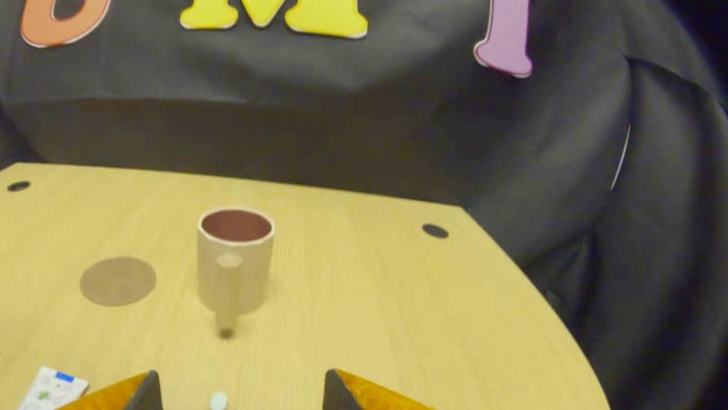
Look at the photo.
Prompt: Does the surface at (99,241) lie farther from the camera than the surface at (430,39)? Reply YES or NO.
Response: NO

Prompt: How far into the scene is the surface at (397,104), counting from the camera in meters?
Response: 0.615

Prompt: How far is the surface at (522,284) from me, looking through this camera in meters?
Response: 0.495

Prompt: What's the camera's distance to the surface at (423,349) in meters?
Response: 0.316

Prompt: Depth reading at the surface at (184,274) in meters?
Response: 0.322

